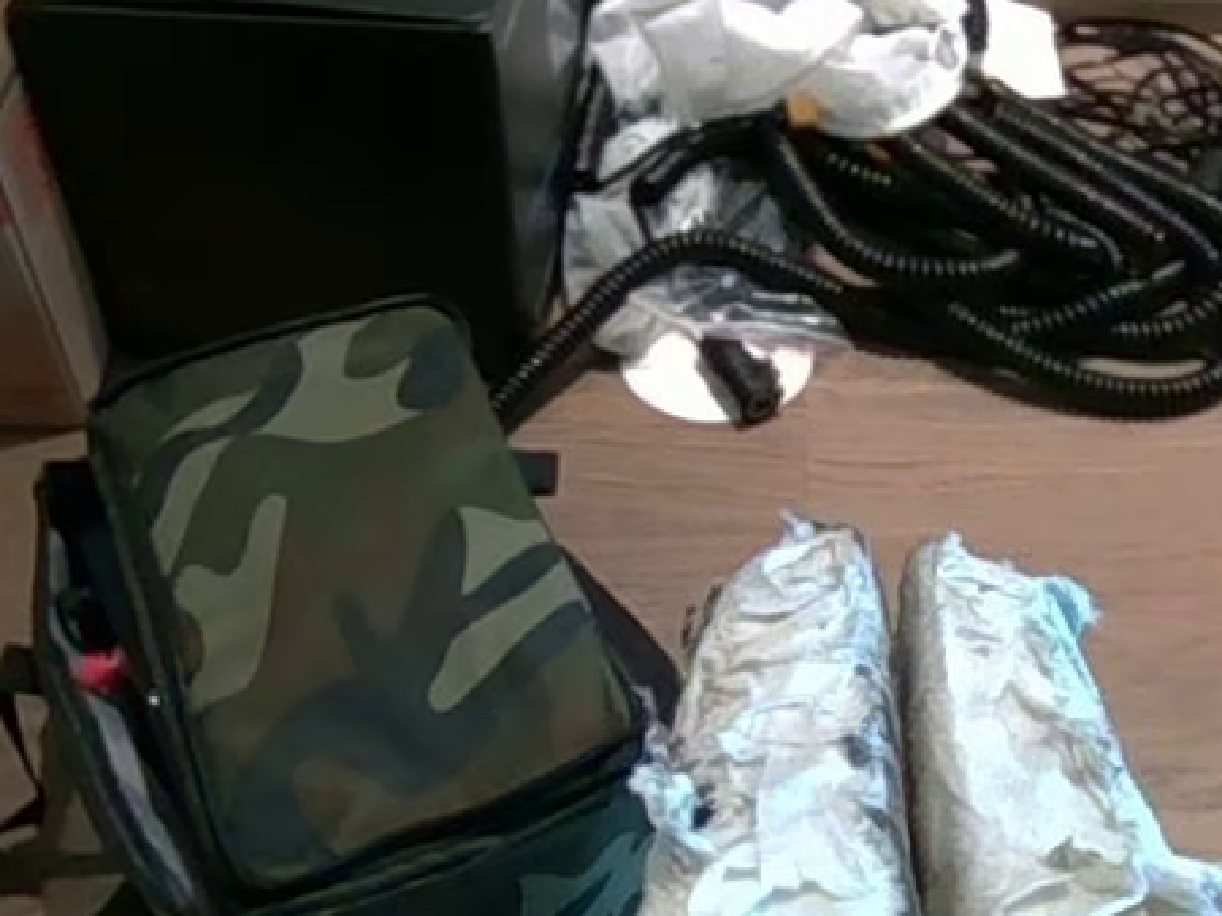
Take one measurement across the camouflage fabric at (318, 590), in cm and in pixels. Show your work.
Physical size ≈ 16.8 cm
Edge pixels: (164, 655), (529, 502)
Size in the image = sqrt((529 - 164)^2 + (655 - 502)^2) = 396 px
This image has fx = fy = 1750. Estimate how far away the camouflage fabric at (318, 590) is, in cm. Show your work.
Depth = focal length * physical size / size in the image = 1750 * 16.8 / 396 = 74.2 cm
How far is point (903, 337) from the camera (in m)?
1.09
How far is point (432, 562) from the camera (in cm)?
75.6
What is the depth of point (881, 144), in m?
1.11
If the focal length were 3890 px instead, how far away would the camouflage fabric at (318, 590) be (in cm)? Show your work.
Depth = focal length * physical size / size in the image = 3890 * 16.8 / 396 = 165.0 cm
